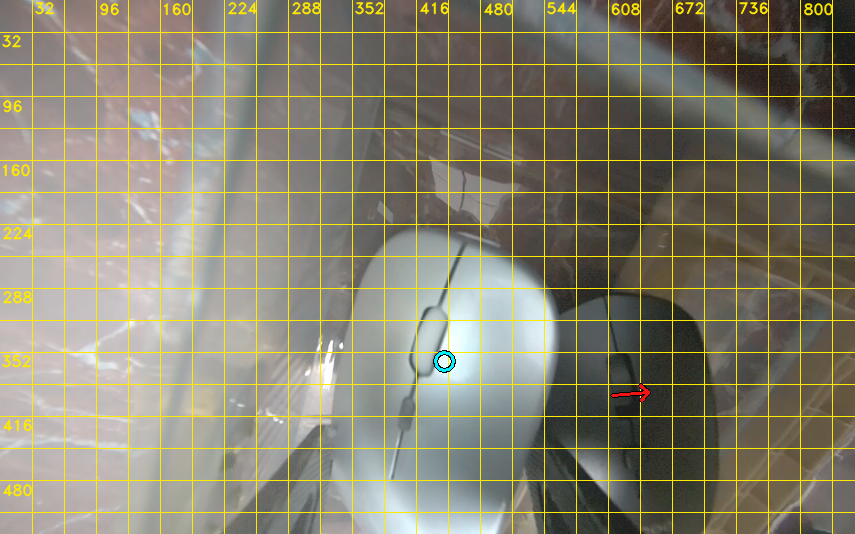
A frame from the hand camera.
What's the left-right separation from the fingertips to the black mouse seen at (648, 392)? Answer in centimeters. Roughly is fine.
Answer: The side-to-side move that centers the gripper on the black mouse seen at (648, 392) is 7 centimeters right.
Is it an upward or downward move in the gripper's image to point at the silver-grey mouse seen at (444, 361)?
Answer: Judging by the wrist camera, the tool tip reaches alignment with the silver-grey mouse seen at (444, 361) by moving up.
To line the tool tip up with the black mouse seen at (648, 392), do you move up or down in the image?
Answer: Seen from the hand camera, aiming at the black mouse seen at (648, 392) calls for a shift up.
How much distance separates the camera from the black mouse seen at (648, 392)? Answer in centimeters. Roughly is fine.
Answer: Measured from the camera, the black mouse seen at (648, 392) is 10 centimeters away.
